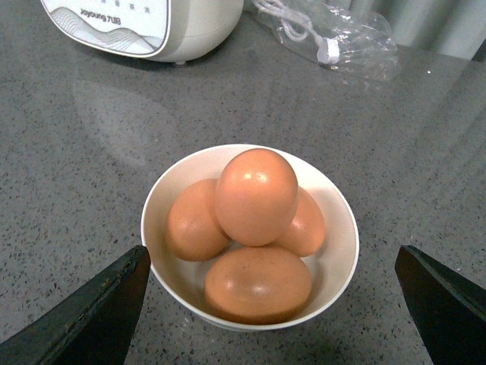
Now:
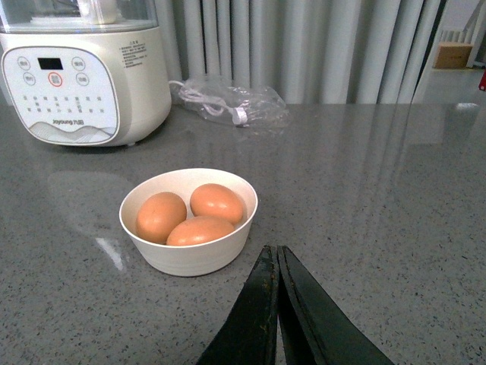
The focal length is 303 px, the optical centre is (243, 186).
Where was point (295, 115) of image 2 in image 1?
[403, 65]
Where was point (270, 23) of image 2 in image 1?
out of view
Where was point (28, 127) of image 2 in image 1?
[49, 11]
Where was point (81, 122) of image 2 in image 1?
[118, 20]
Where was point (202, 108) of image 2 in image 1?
[280, 27]
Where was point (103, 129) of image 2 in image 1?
[146, 38]
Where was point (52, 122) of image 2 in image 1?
[80, 11]
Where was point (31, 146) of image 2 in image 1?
[57, 36]
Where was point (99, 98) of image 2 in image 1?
out of view
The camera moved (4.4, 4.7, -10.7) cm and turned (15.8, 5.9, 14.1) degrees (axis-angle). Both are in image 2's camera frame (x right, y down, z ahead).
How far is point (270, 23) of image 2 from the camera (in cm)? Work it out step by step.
Match in image 1: out of view, so can't triangulate
Estimated depth ≈ 60.4 cm
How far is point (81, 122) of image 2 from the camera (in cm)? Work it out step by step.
Match in image 1: (118, 20)
Lens distortion: small
Corrected for the turn = (118, 20) rotated by (-15.8, -5.9, -14.1) degrees = (67, 146)
Shift in y = 146 - 122 = 24 px
Pixels from centre = 146 - 186 = -40 px
Depth = (focal length * move down - pixels from centre * move ahead) / shift = (303 * 4.7 - (-40) * (-10.7)) / 24 = (1424.1 - 428) / 24 = 996.1 / 24 = 41.5 cm
